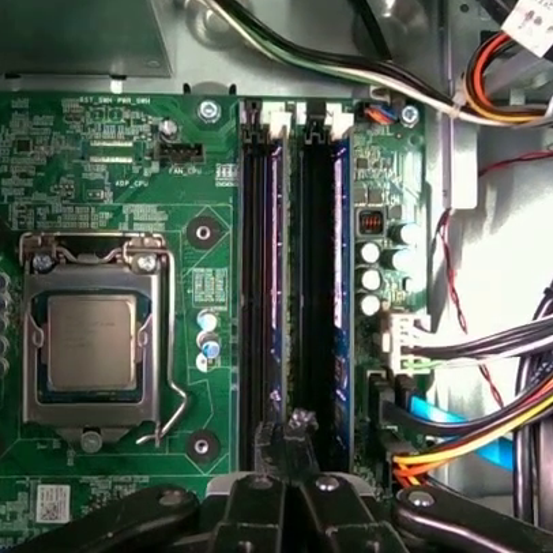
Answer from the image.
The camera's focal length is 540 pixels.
Input: Distance of the square silver processor from the lens, in cm?
Output: Its depth is about 18.4 cm.
Input: Planning a pinch grasp: is the square silver processor narrower than the 1.2 cm finger gap? (Y/N)
Output: N
